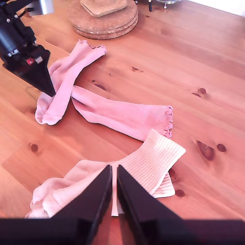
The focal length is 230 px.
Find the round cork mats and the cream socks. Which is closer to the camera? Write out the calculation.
Round cork mats: pixel (105, 21), depth: about 56.1 cm
Cream socks: pixel (148, 163), depth: about 34.9 cm
Depths: 34.9 < 56.1
Closer to the camera: cream socks
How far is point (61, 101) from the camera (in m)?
0.419
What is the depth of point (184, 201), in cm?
33.0
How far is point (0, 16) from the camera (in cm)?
32.3
